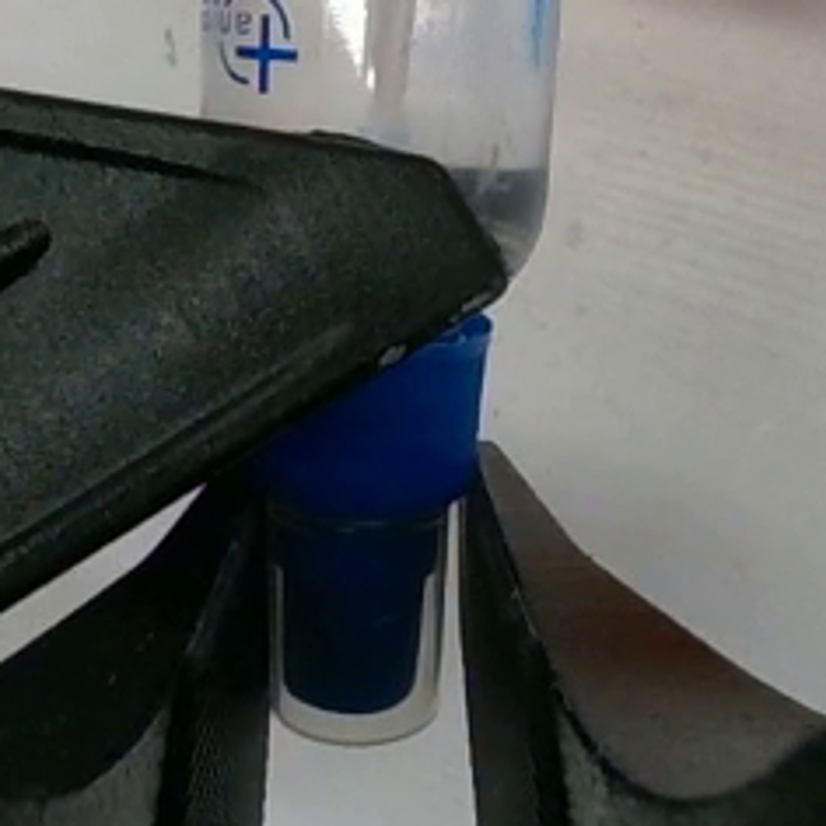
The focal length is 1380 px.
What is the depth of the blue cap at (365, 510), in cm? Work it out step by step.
Physical size ≈ 1.6 cm
Opposite edges: (273, 500), (444, 519)
Size in pixels = sqrt((444 - 273)^2 + (519 - 500)^2) = 172 px
Distance = focal length * physical size / size in pixels = 1380 * 1.6 / 172 = 12.8 cm
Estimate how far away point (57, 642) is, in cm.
9.3
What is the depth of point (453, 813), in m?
0.335
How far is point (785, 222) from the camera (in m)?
0.328
